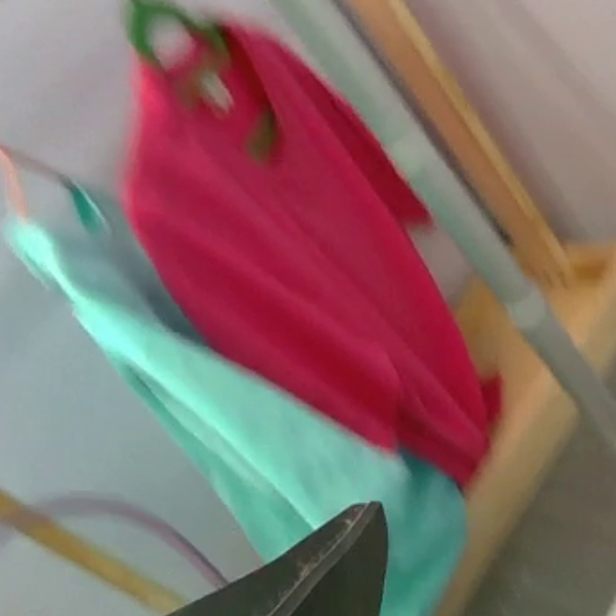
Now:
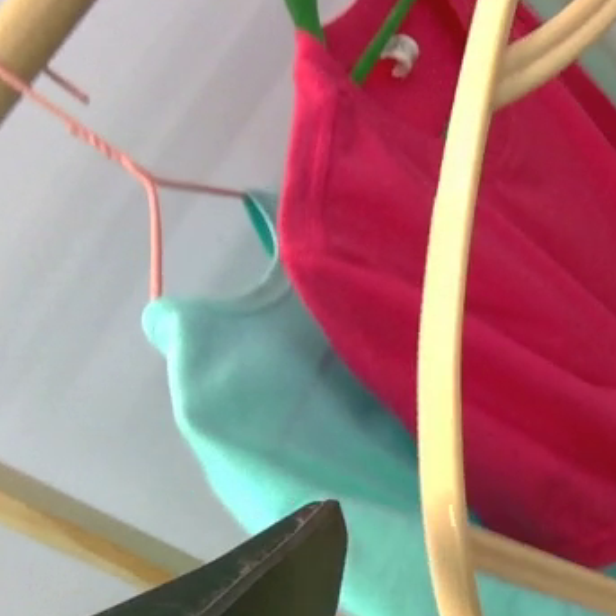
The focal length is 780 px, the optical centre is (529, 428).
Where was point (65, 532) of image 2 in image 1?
out of view
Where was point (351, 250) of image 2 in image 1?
[178, 213]
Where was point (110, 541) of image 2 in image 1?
out of view
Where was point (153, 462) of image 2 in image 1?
out of view
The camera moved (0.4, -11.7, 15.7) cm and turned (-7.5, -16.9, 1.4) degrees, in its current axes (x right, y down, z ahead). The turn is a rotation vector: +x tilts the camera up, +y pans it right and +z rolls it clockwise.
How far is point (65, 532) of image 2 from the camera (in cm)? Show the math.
Same point in image 1: out of view, so can't triangulate
Estimated depth: about 41.3 cm
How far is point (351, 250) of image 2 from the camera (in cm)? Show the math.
Same point in image 1: (178, 213)
Lens distortion: small
Without the rotation = (178, 213) rotated by (7.5, 16.9, -1.4) degrees = (414, 127)
Parallax in y = 127 - 250 = -123 px
Pixels from centre = 127 - 428 = -301 px
Depth = (focal length * move down - pixels from centre * move ahead) / parallax = (780 * (-11.7) - (-301) * 15.7) / (-123) = (-9126 - (-4725.7)) / (-123) = -4400.3 / (-123) = 35.8 cm
